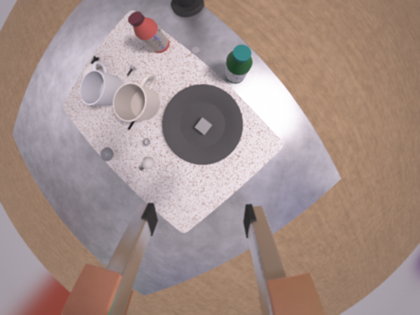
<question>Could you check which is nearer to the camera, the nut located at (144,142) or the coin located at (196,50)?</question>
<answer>the coin</answer>
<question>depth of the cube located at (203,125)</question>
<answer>approx. 0.398 m</answer>
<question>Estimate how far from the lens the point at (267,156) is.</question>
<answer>approx. 0.437 m</answer>
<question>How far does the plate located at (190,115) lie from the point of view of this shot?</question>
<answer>approx. 0.422 m</answer>
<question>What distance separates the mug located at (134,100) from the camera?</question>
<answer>approx. 0.421 m</answer>
